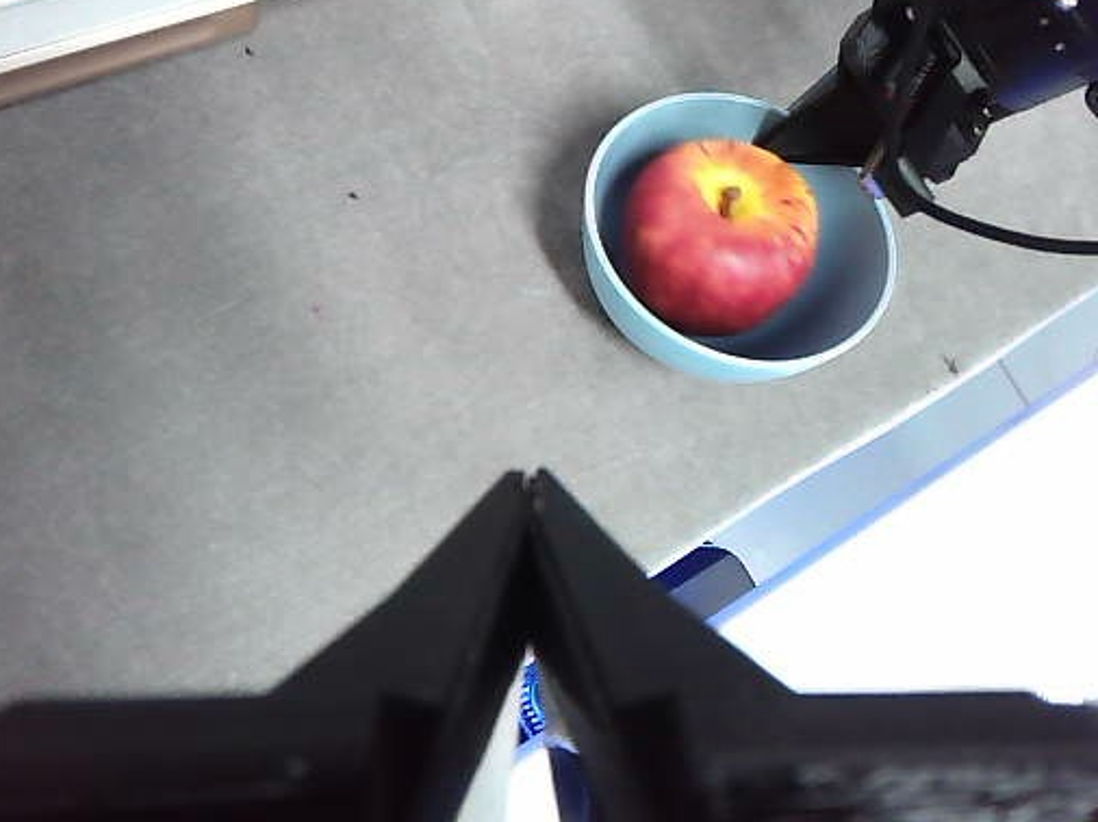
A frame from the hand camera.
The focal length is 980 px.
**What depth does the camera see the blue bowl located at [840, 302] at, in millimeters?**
It's about 381 mm away.

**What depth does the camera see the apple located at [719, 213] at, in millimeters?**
It's about 358 mm away.

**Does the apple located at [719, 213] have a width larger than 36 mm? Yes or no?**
yes

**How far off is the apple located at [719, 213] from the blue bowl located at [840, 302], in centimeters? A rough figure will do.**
Straight line: 6 cm.

